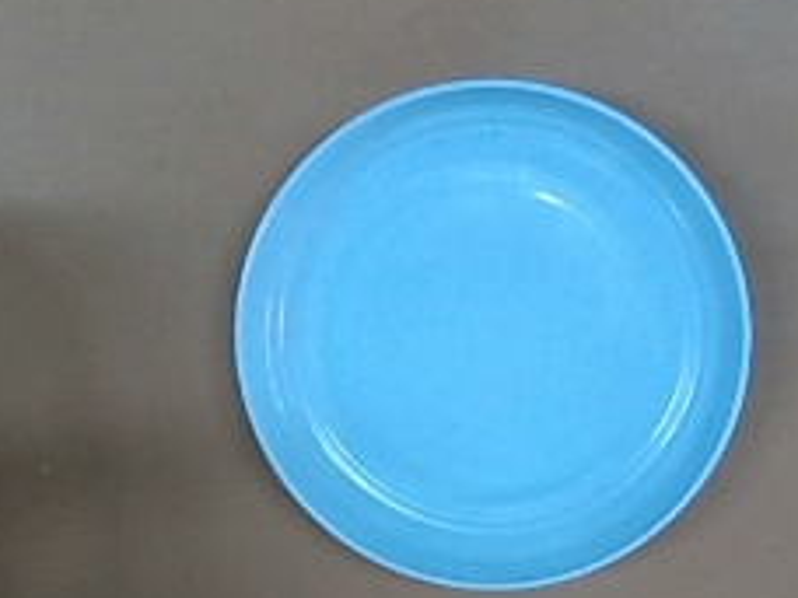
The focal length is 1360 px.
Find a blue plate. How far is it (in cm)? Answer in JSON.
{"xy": [488, 292], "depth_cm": 53.6}
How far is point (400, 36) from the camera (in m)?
0.527
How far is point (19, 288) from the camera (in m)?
0.554
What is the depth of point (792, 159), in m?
0.528
